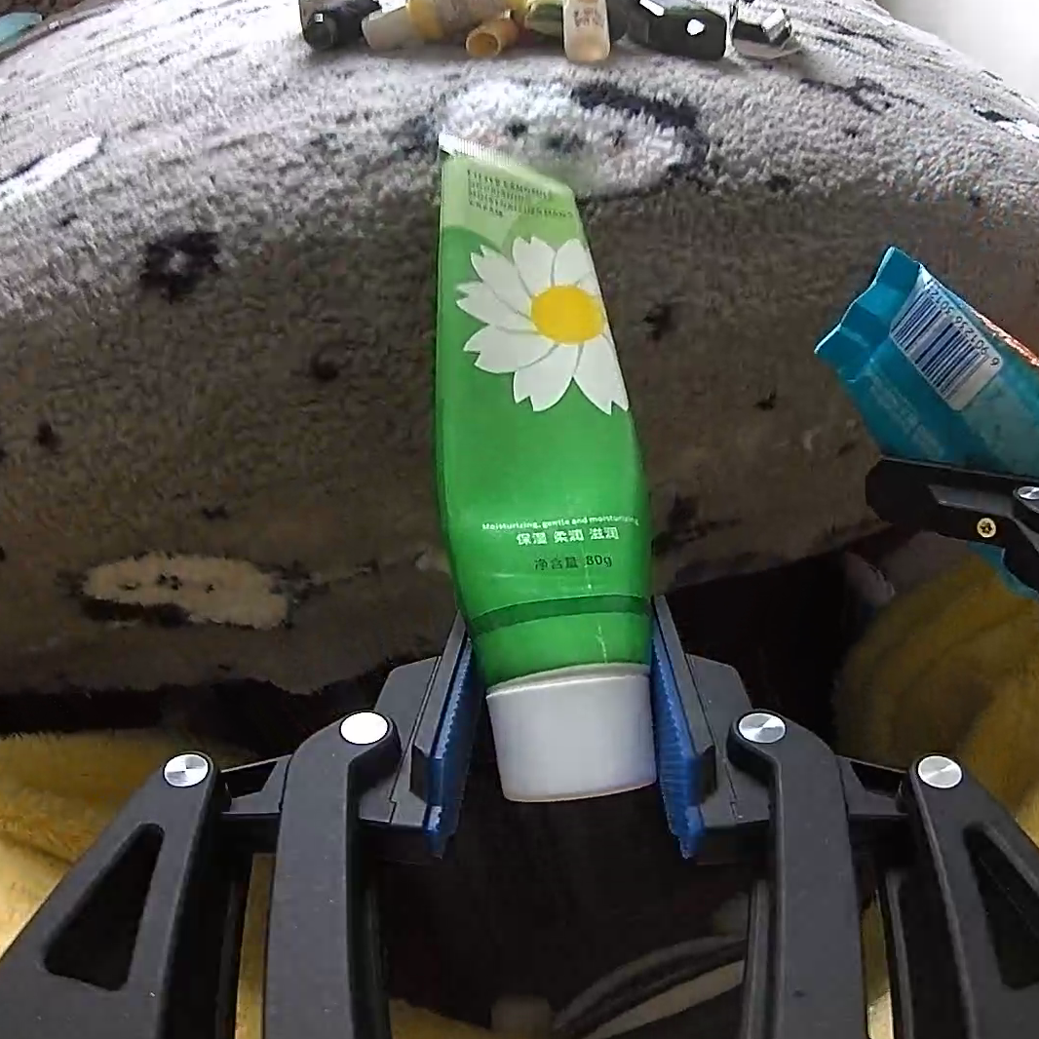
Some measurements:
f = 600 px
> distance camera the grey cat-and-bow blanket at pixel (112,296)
Somewhere near 136 millimetres.
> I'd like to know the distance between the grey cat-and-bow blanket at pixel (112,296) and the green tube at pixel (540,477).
About 142 millimetres apart.
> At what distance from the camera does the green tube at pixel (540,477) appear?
Depth: 112 millimetres.
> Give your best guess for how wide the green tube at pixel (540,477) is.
My estimate is 40 millimetres.
